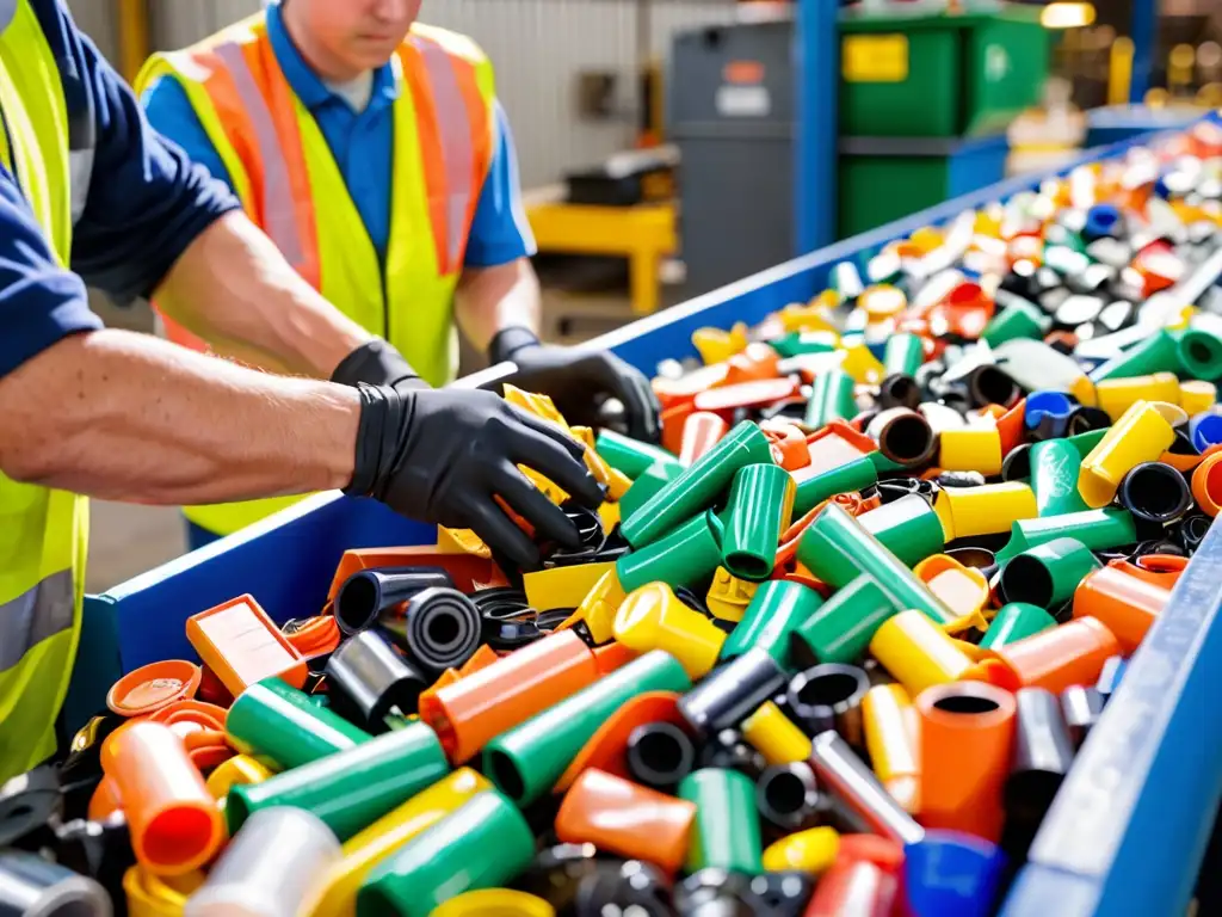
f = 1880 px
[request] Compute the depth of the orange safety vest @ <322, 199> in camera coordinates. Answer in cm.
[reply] 212.3
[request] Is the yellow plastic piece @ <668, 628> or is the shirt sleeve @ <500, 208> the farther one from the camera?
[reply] shirt sleeve
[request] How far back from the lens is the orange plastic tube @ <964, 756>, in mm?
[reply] 1190
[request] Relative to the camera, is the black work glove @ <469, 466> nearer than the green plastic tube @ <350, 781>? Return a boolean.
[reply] False
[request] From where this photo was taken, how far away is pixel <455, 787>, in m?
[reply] 1.216
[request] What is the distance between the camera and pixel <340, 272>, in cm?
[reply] 215.4
